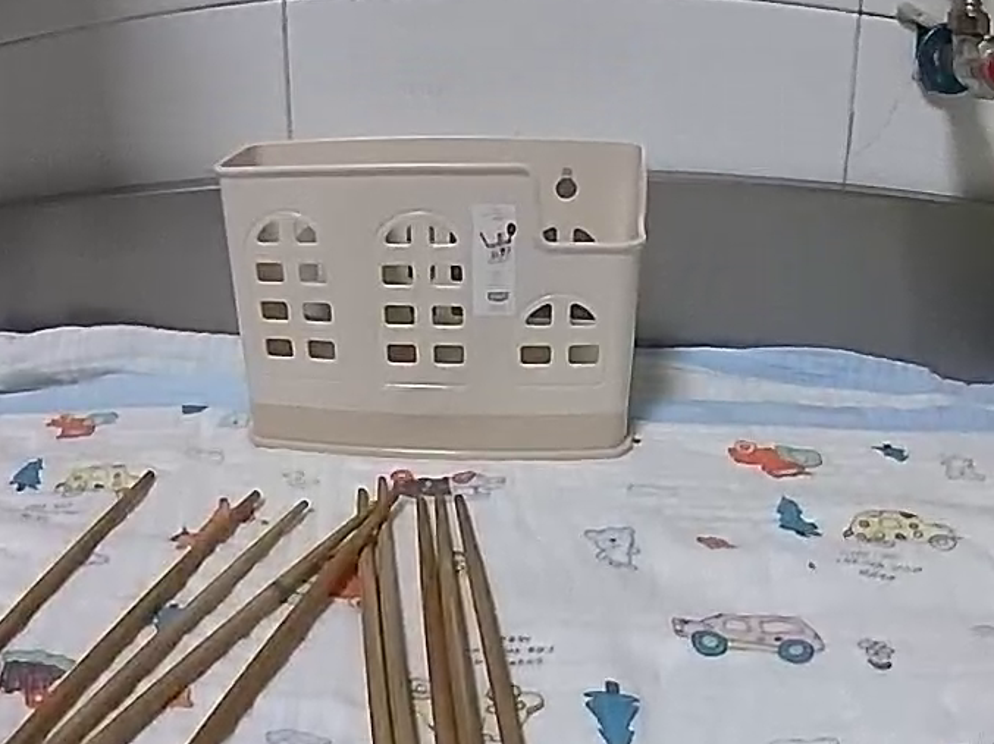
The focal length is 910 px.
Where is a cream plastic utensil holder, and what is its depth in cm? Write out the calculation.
Location: (438, 294)
Endpoints: (239, 296), (636, 299)
Span in pixels = √((636 − 239)² + (299 − 296)²) = 397 px
Real span ≈ 18.5 cm
Depth = focal length × real span ÷ span in pixels = 910 × 18.5 ÷ 397 = 42.4 cm
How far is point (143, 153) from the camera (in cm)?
48.7
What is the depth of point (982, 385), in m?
0.527
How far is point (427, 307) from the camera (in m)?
0.395
